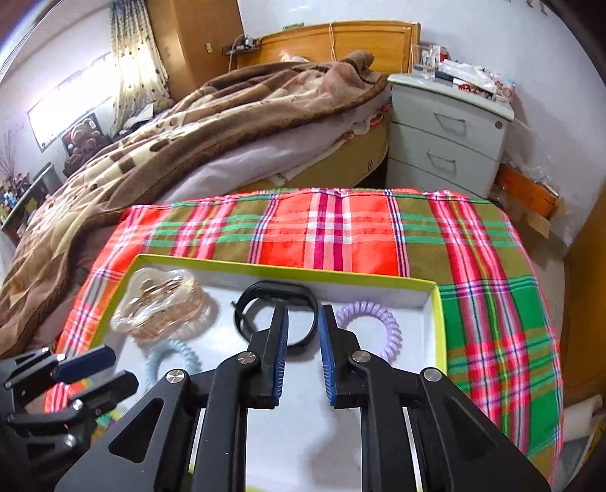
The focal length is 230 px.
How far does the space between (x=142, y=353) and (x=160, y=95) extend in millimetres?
2581

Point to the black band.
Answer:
[284, 292]

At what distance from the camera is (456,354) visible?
0.446 feet

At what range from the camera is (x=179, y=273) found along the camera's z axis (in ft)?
0.586

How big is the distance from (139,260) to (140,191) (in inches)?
11.55

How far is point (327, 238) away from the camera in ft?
0.707

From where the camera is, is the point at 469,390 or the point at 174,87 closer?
the point at 469,390

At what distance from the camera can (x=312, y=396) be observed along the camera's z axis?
0.445 ft

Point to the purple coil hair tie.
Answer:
(369, 322)

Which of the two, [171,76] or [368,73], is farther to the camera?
[171,76]

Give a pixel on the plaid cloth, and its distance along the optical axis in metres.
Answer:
[341,235], 0.217 metres

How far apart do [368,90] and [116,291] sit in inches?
30.76

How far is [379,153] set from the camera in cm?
72.7

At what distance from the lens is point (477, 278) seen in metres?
0.167

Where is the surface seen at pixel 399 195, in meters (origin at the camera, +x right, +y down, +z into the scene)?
(0.113, -0.068, 0.247)

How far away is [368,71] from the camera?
62.5 cm

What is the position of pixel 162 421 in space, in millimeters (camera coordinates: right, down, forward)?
(-39, 47, 44)

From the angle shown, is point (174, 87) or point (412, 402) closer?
point (412, 402)

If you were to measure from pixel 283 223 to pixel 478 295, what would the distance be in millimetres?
201

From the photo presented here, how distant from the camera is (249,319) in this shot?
178 millimetres
